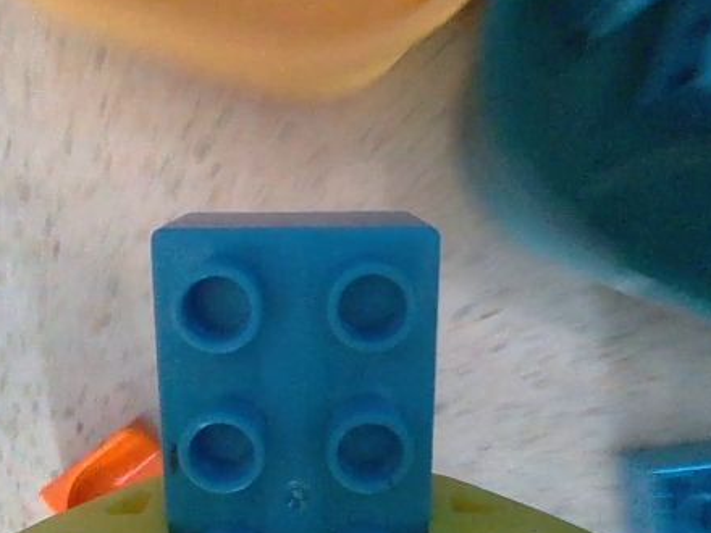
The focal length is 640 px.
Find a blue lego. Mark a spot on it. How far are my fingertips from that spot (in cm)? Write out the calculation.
Where the fingertips would meet: pixel (302, 511), depth: about 9.3 cm
Blue lego: pixel (296, 318), depth: about 6.8 cm
Ahead = object depth - fingertip depth = 6.8 - 9.3 = -2.5 cm
Right of the fingertips: about -0.1 cm
Down from the fingertips: about -3.0 cm
Distance = sqrt(ahead^2 + right^2 + down^2) = sqrt((-2.5)^2 + (-0.1)^2 + (-3.0)^2) = 3.9 cm
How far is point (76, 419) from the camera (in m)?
0.201
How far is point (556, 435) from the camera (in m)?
0.200
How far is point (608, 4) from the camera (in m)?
0.176
